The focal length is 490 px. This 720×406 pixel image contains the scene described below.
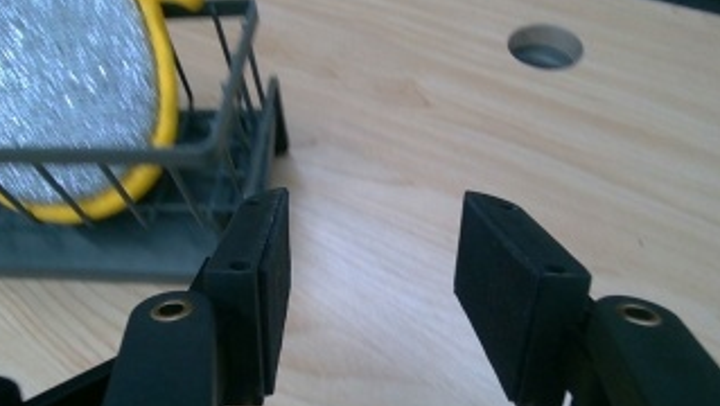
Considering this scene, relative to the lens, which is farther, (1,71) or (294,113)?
(294,113)

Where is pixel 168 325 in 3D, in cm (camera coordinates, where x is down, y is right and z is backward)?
(1.7, -2.6, -6.5)

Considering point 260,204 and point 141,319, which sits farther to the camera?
point 260,204

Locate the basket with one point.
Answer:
(242, 113)

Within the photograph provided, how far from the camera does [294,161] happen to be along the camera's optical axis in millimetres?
296

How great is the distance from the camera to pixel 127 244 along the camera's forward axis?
24.9 cm

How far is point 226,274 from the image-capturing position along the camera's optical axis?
72mm

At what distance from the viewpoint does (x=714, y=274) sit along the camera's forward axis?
247 mm

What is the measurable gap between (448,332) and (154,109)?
16.4 cm

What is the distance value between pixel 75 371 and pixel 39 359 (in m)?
0.021

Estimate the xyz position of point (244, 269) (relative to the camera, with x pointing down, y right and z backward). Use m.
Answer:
(0.010, -0.018, -0.075)

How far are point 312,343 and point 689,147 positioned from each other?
0.243 meters

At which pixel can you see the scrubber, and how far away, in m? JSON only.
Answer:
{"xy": [44, 80], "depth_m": 0.199}

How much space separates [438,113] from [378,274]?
0.120 metres

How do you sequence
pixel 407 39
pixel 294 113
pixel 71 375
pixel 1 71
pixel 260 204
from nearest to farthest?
pixel 260 204 → pixel 1 71 → pixel 71 375 → pixel 294 113 → pixel 407 39

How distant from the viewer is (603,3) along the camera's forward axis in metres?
0.374

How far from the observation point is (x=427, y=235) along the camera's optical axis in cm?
26.3

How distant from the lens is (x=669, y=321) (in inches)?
2.68

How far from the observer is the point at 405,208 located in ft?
0.896
